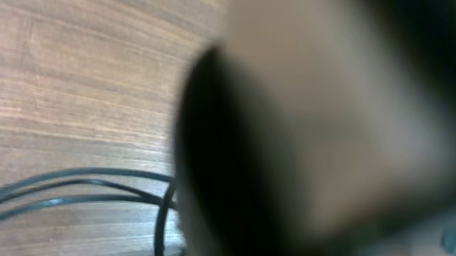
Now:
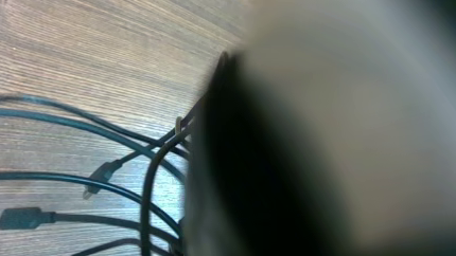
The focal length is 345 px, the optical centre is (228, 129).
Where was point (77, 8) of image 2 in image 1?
[93, 38]
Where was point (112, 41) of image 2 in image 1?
[126, 66]
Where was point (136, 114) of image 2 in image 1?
[150, 133]
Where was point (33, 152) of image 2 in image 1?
[56, 171]
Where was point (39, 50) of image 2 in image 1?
[60, 77]
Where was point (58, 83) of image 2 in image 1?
[78, 106]
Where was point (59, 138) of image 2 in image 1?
[80, 157]
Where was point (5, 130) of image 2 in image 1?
[31, 151]
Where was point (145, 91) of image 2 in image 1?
[158, 111]
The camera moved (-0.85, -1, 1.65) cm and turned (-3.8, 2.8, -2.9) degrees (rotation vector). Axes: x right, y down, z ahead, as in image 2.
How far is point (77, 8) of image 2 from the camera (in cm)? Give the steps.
In image 1: (93, 38)
Lens distortion: small
Without the rotation = (93, 38) rotated by (3.8, -2.8, 2.9) degrees = (76, 3)
Shift in y = 3 - 8 = -5 px, too small to triangulate
Depth by eye ≈ 31.3 cm
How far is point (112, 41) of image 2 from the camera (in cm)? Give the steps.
In image 1: (126, 66)
Lens distortion: small
Without the rotation = (126, 66) rotated by (3.8, -2.8, 2.9) degrees = (110, 35)
Shift in y = 35 - 41 = -6 px, too small to triangulate
Depth by eye ≈ 33.8 cm
